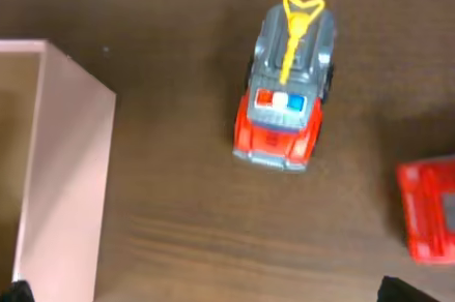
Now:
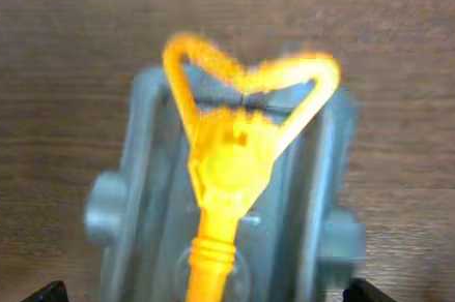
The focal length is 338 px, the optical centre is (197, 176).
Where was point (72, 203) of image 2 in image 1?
[220, 78]
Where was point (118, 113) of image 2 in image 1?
[242, 40]
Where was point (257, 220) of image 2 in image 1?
[304, 44]
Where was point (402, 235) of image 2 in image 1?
[369, 92]
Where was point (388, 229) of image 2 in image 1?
[362, 89]
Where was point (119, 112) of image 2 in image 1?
[243, 39]
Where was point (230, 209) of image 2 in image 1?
[297, 38]
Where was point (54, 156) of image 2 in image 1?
[212, 59]
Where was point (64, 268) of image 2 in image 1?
[215, 106]
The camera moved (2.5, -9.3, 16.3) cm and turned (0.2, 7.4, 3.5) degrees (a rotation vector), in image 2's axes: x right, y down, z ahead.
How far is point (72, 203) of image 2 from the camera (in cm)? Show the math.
In image 1: (220, 78)
Lens distortion: small
With the camera's turn undone = (220, 78) rotated by (-0.2, -7.4, -3.5) degrees = (170, 79)
Disparity in y = 79 - 203 = -124 px
Pixels from centre = 79 - 176 = -97 px
Depth = (focal length · move down - pixels from centre · move ahead) / disparity = (338 · (-9.3) - (-97) · 16.3) / (-124) = (-3143.4 - (-1581.1)) / (-124) = -1562.3 / (-124) = 12.6 cm
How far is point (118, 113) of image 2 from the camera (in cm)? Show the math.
In image 1: (242, 40)
Lens distortion: small
With the camera's turn undone = (242, 40) rotated by (-0.2, -7.4, -3.5) degrees = (190, 41)
Disparity in x = 190 - 118 = 72 px
Pixels from centre = 190 - 197 = -7 px
Depth = (focal length · move right - pixels from centre · move ahead) / disparity = (338 · 2.5 - (-7) · 16.3) / 72 = (845 - (-114.1)) / 72 = 959.1 / 72 = 13.3 cm
